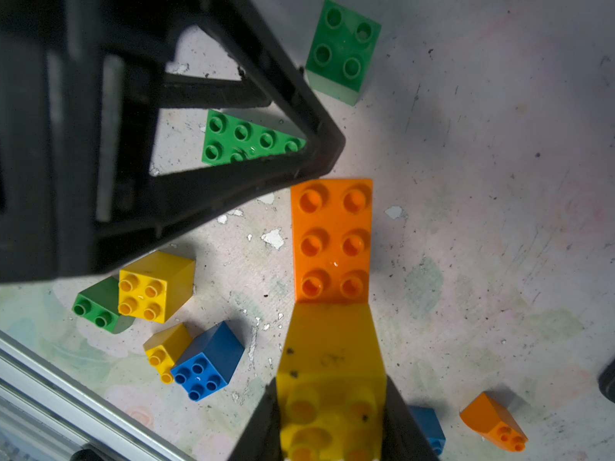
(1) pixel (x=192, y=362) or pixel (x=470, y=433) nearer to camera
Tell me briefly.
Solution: It looks like pixel (x=192, y=362) is nearer.
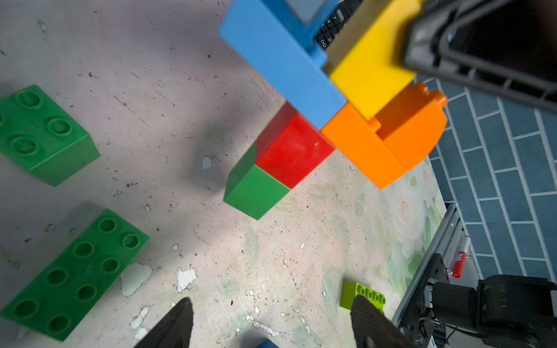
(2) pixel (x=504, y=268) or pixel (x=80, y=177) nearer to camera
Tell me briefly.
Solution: It looks like pixel (x=80, y=177) is nearer.
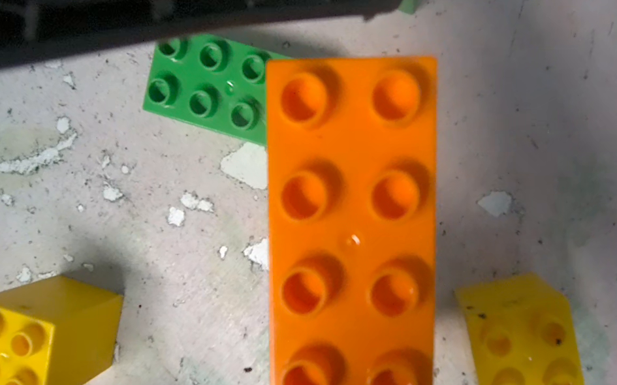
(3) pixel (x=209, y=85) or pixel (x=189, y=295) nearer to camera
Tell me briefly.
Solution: It looks like pixel (x=209, y=85) is nearer.
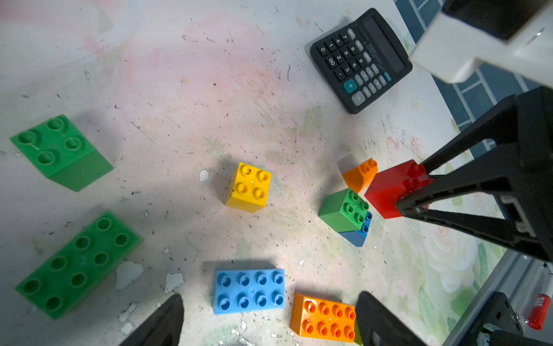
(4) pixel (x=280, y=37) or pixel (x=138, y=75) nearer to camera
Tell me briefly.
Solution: It looks like pixel (x=138, y=75) is nearer.
